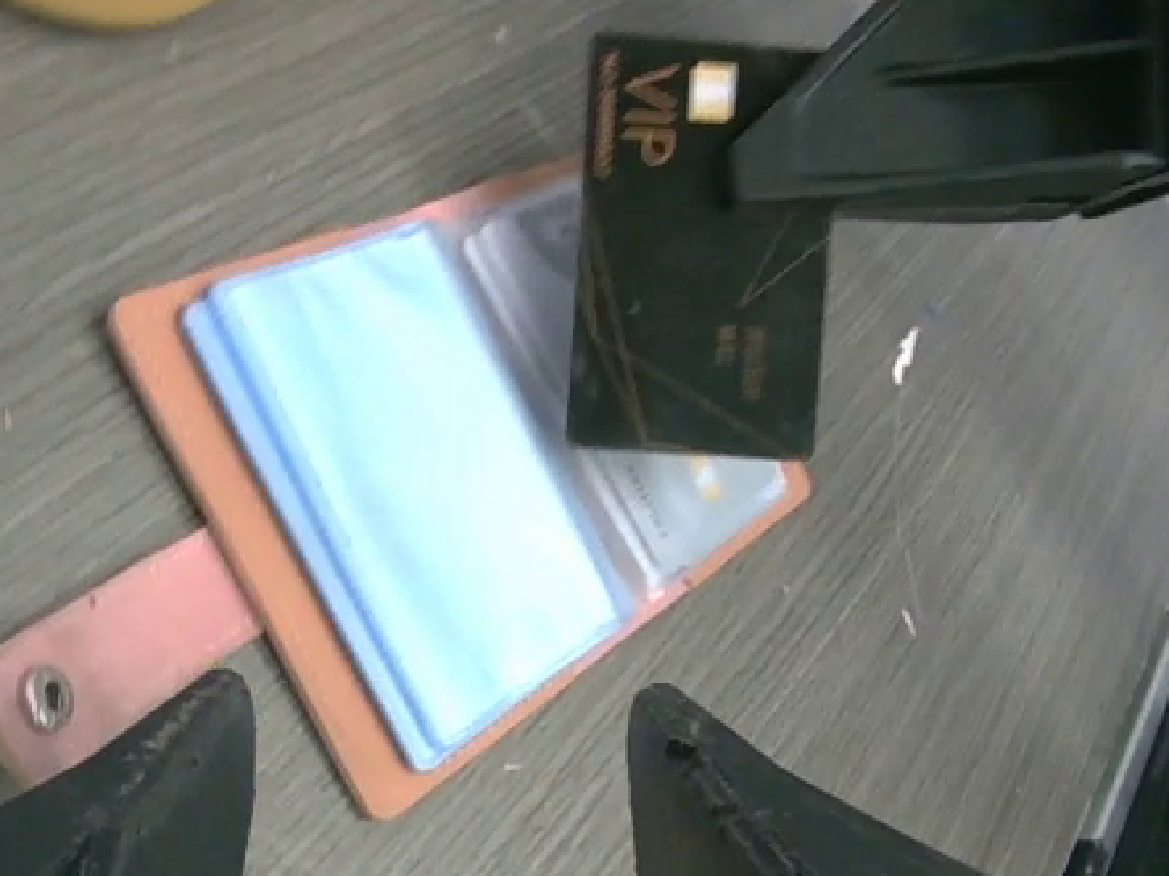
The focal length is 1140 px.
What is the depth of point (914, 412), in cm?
35.5
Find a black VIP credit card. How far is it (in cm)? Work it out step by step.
Position in the image: (700, 265)
Edge pixels: (690, 450), (716, 44)
Size in the image = sqrt((716 - 690)**2 + (450 - 44)**2) = 407 px
Real size ~ 8.3 cm
Depth = focal length * real size / size in the image = 1140 * 8.3 / 407 = 23.2 cm
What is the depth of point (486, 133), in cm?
27.1
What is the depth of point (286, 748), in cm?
20.2
